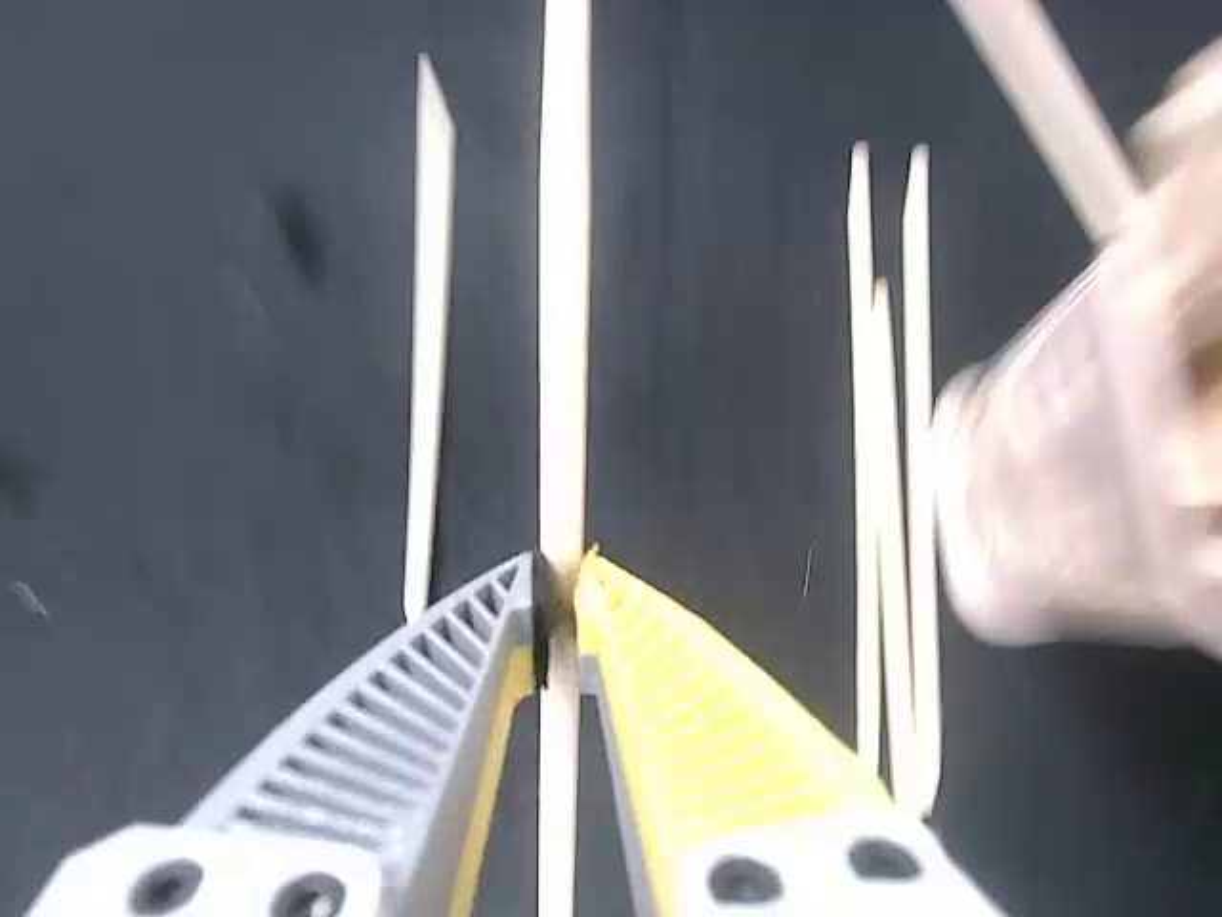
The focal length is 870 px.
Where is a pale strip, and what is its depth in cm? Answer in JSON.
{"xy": [1012, 33], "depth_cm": 31.2}
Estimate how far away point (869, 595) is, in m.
0.292
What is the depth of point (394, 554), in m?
0.330
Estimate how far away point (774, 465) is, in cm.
30.7
